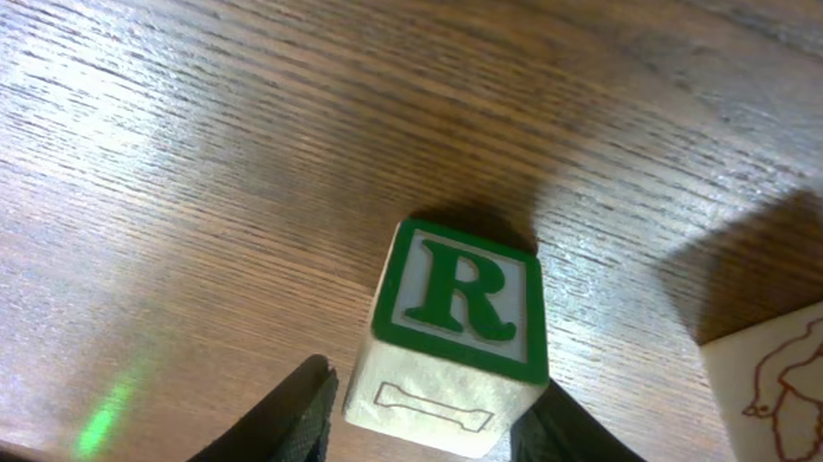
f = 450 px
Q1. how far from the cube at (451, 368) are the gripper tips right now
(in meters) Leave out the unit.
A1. 0.027

